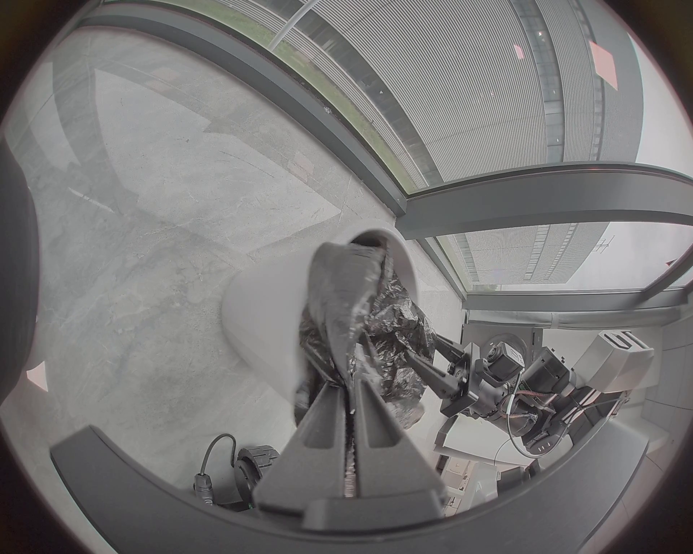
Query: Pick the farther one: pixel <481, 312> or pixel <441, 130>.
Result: pixel <481, 312>
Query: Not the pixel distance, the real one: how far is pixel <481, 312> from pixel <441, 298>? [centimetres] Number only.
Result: 110.4
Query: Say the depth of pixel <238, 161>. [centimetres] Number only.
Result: 28.7
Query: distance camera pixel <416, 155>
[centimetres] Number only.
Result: 50.7
